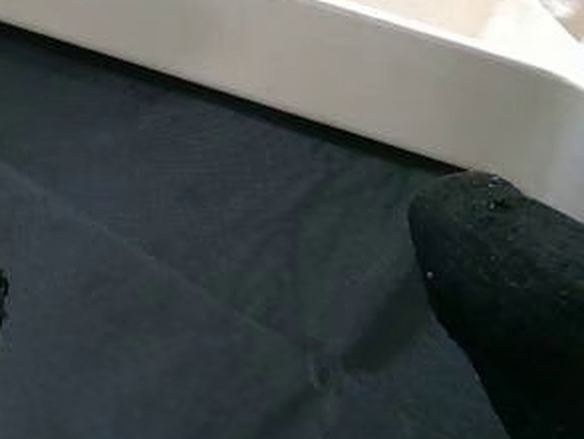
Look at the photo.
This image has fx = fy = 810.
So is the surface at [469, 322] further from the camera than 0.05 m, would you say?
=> Yes.
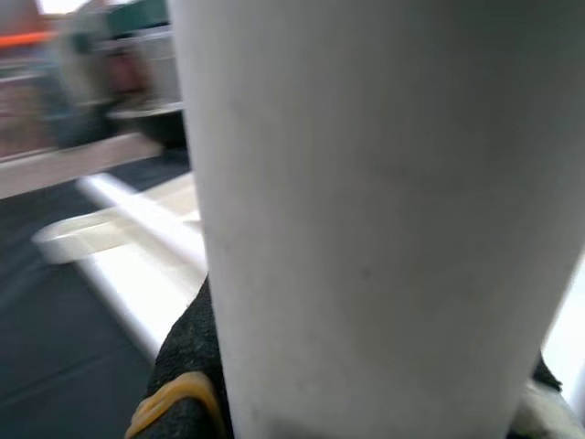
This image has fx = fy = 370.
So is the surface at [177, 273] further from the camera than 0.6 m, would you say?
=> No.
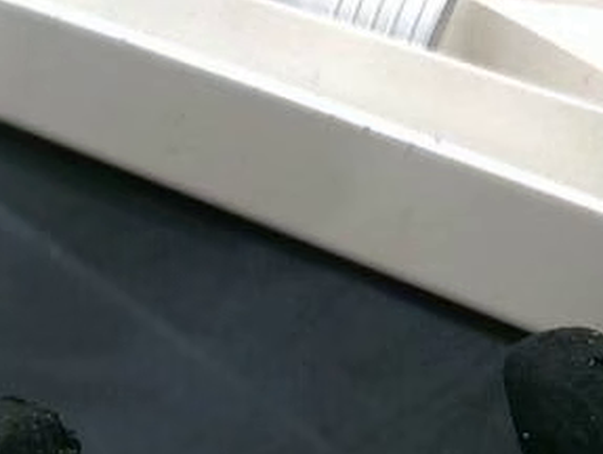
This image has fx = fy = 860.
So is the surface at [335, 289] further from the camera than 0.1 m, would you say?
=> Yes.
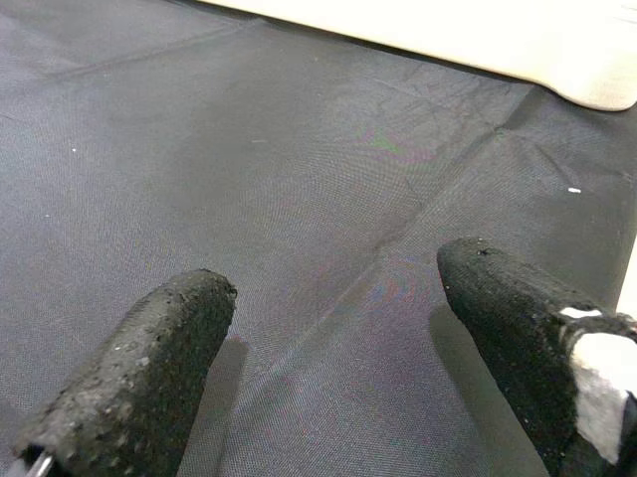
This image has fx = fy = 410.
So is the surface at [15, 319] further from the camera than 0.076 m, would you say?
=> Yes.
